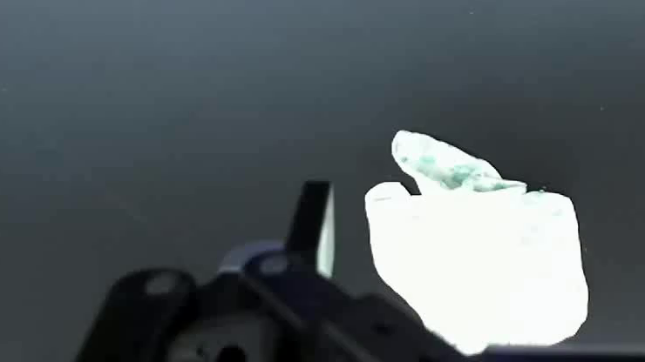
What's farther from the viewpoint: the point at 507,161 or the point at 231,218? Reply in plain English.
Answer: The farther one is the point at 231,218.
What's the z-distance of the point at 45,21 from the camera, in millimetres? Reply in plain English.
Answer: 584 mm or so.
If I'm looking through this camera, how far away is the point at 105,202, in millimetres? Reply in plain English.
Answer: Estimated at 639 mm.
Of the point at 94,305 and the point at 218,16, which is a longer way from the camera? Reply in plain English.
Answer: That would be the point at 94,305.
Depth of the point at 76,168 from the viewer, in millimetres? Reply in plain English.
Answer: Roughly 636 mm from the viewpoint.
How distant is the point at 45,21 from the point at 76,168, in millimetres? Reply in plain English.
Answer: ~139 mm
